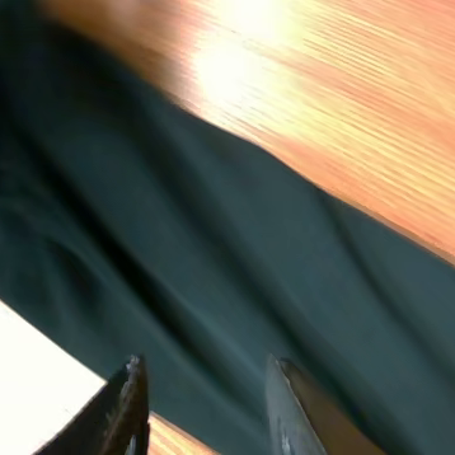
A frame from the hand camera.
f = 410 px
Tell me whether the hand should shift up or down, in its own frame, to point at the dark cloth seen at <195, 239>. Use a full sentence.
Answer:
To aim directly at the dark cloth seen at <195, 239>, the end effector must shift, in its own frame, down.
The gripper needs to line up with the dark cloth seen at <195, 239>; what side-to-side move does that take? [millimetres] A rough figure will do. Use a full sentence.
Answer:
Laterally, the dark cloth seen at <195, 239> lies away from the gripper tips by 12 mm left.
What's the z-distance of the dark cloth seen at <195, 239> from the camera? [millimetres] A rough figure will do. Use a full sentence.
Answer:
Measured from the camera, the dark cloth seen at <195, 239> is 216 mm away.
